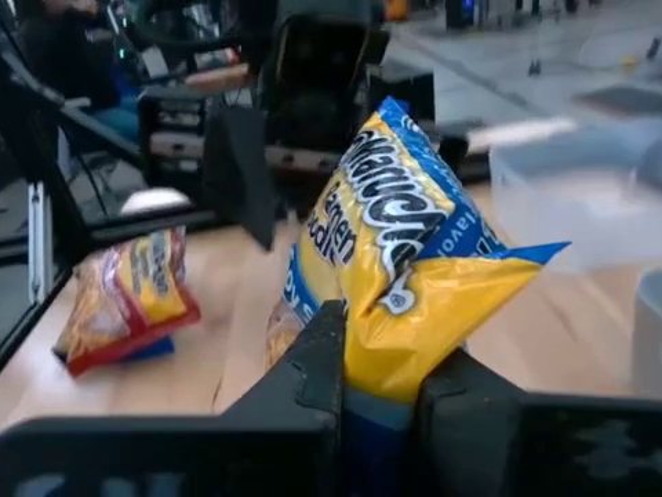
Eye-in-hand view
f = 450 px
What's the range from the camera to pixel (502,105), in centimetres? 317.4 centimetres
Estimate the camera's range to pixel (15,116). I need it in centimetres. 50.0 centimetres
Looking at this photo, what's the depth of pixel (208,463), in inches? 1.4 inches
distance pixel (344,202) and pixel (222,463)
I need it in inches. 3.2 inches
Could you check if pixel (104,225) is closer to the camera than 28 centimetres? no
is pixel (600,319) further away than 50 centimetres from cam no
